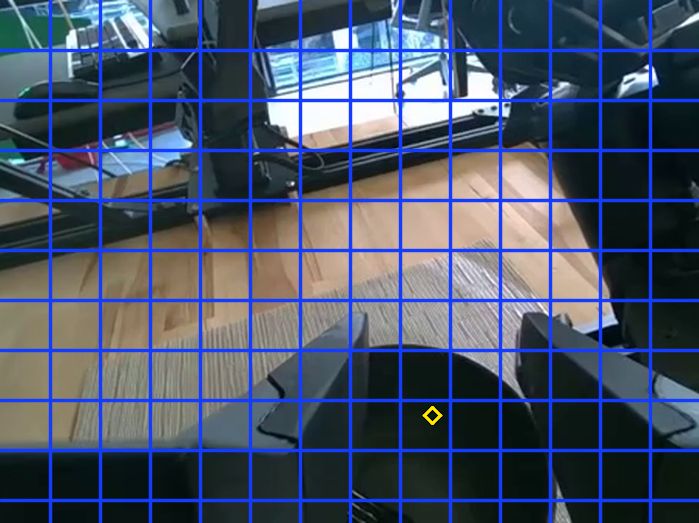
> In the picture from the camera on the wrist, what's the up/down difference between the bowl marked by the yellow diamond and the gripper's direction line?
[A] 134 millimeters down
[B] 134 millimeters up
[A]
